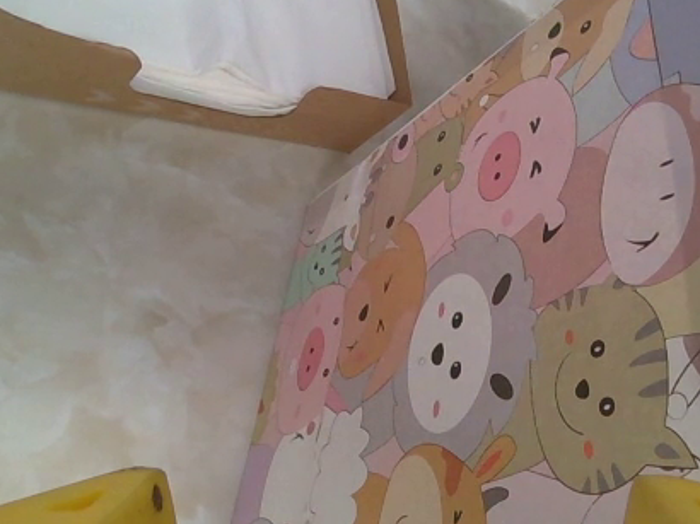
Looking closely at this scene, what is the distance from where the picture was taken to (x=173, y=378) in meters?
0.298

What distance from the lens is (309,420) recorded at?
0.270m

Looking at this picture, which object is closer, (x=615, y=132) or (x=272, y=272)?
(x=615, y=132)

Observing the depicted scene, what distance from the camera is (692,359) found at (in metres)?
0.137

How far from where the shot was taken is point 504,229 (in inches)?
8.13

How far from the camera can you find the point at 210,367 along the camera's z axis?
31.0cm

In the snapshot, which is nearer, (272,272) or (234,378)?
(234,378)

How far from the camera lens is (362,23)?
37.0 cm

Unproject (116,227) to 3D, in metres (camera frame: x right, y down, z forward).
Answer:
(-0.103, -0.015, 0.306)

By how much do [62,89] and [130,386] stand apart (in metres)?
0.131

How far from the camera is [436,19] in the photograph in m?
0.491

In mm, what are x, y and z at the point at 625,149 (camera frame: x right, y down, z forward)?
(74, -30, 175)

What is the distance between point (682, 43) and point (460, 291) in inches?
3.76

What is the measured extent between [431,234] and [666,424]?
0.120m

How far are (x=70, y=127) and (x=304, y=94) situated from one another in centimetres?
10.8

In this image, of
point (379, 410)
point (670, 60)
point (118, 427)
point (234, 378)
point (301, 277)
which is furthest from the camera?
point (301, 277)

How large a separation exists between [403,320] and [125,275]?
13.4 cm

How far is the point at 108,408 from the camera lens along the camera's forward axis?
279 millimetres

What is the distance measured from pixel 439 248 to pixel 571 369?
80 millimetres

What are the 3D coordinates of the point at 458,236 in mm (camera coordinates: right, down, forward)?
(37, -9, 226)

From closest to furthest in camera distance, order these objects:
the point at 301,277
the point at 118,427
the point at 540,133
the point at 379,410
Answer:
the point at 540,133 < the point at 379,410 < the point at 118,427 < the point at 301,277

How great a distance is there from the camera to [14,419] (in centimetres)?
26.0

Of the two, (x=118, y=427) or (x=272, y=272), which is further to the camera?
(x=272, y=272)
